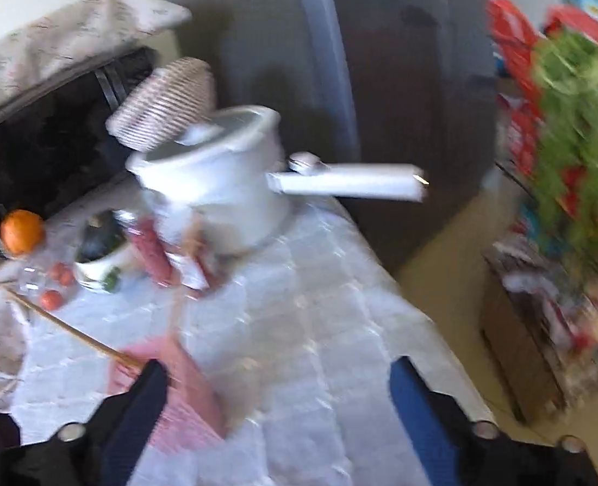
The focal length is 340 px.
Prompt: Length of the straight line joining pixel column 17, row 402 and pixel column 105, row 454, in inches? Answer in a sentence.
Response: As the crow flies, pixel column 17, row 402 to pixel column 105, row 454 is 20.1 in.

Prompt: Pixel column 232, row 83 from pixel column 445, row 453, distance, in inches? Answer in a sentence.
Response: The direct distance between pixel column 232, row 83 and pixel column 445, row 453 works out to 32.8 in.

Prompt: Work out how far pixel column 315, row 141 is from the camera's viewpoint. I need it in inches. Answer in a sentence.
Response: The camera sees pixel column 315, row 141 at a depth of 25.5 in.

